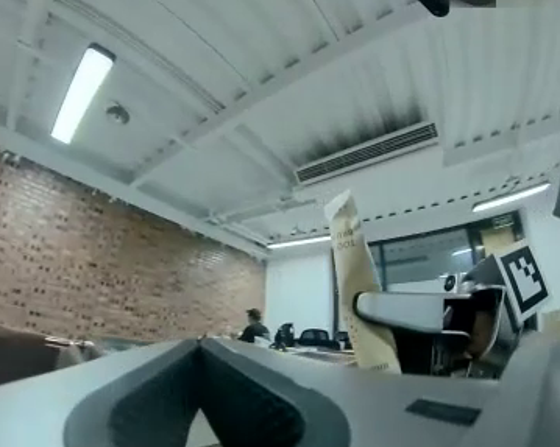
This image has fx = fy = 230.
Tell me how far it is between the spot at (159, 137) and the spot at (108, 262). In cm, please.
202cm.
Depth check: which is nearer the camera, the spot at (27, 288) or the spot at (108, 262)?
The spot at (27, 288).
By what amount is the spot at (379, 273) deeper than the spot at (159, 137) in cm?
276cm.
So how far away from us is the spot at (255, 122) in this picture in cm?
267cm.
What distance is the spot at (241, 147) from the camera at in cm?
297cm.
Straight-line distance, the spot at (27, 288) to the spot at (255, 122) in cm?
356cm.
